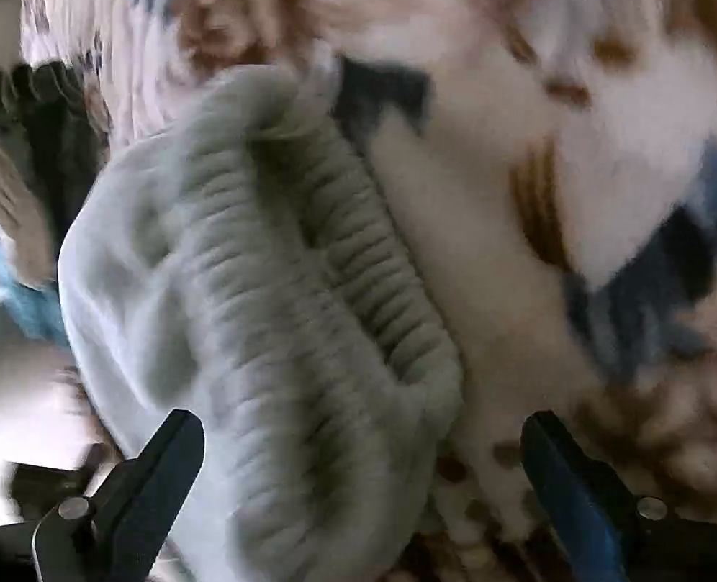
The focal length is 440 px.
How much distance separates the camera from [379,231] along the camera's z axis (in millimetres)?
123

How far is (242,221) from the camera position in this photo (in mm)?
109

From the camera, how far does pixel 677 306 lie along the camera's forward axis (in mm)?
72

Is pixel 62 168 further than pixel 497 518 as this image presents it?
Yes

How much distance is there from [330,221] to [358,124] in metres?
0.03

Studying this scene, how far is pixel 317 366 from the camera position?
0.11 m

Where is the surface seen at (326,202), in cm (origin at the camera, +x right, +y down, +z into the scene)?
(-0.9, -2.5, 12.3)

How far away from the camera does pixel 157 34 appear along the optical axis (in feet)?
0.64

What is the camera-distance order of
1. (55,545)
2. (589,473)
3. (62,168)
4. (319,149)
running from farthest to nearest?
(62,168)
(319,149)
(589,473)
(55,545)

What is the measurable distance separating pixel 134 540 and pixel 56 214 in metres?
0.54

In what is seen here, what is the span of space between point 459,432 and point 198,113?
0.13m

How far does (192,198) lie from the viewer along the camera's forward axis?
107mm

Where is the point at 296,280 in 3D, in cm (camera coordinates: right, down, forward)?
(-1.7, -0.3, 11.6)

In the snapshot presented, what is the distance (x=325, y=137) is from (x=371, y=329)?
0.189 ft

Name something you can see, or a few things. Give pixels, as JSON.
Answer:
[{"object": "ribbed elastic waistband", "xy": [307, 324]}]

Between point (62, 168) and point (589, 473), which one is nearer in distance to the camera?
point (589, 473)

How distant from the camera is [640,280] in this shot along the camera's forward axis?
7.7 cm

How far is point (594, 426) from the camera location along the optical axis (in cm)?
9.8
